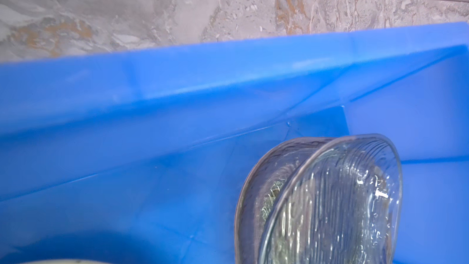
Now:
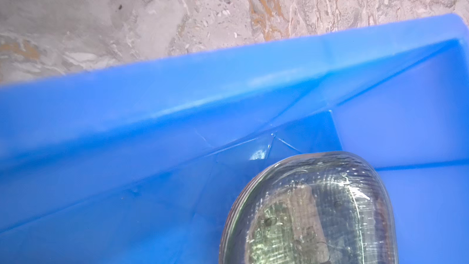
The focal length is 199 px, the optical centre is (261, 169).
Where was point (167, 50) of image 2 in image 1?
[200, 38]
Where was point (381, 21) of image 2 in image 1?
[396, 24]
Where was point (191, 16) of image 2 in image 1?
[222, 9]
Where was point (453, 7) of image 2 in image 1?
[468, 16]
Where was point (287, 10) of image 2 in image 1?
[309, 9]
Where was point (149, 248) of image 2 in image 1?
[176, 214]
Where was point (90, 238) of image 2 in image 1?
[127, 199]
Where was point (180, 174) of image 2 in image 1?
[206, 151]
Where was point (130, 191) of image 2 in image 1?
[163, 162]
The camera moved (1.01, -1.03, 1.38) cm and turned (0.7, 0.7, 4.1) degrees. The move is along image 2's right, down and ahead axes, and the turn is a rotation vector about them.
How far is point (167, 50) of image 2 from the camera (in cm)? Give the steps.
In image 1: (200, 38)
Lens distortion: small, but non-square pixels can throw off triangulation
Depth by eye ≈ 13.6 cm
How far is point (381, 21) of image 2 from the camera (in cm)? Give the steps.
In image 1: (396, 24)
Lens distortion: small, but non-square pixels can throw off triangulation
Depth by eye ≈ 23.3 cm
